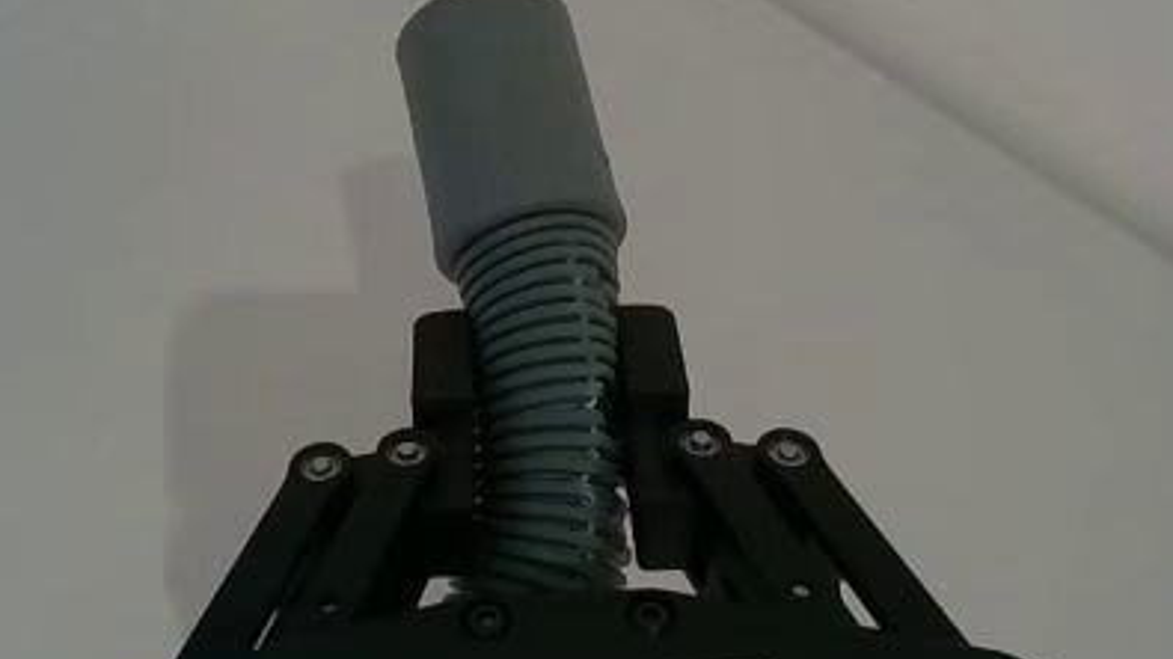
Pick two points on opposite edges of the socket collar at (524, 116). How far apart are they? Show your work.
True span ≈ 2.7 cm
Edge pixels: (415, 139), (593, 102)
Span in pixels = √((593 − 415)² + (139 − 102)²) = 182 px
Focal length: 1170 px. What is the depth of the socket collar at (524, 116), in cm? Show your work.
Depth = focal length × true span ÷ span in pixels = 1170 × 2.7 ÷ 182 = 17.4 cm
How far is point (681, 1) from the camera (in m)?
0.353
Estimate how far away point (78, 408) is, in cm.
23.8
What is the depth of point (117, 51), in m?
0.295
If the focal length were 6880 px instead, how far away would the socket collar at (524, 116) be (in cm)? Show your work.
Depth = focal length × true span ÷ span in pixels = 6880 × 2.7 ÷ 182 = 102.1 cm
